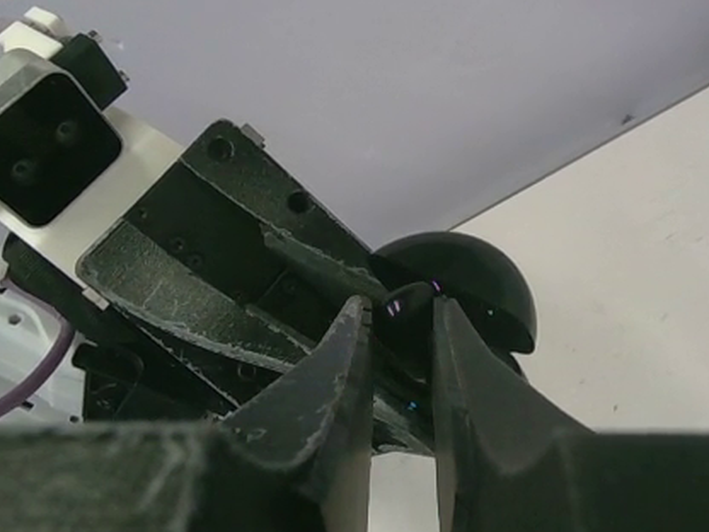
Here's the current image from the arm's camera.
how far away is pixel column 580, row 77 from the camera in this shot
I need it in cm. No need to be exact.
76 cm.

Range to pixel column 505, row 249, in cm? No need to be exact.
66 cm.

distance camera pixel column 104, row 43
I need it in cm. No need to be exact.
61 cm.

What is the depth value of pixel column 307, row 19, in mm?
649 mm.

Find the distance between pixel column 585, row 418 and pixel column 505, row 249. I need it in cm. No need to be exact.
22 cm.

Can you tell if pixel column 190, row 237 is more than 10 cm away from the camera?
Yes.

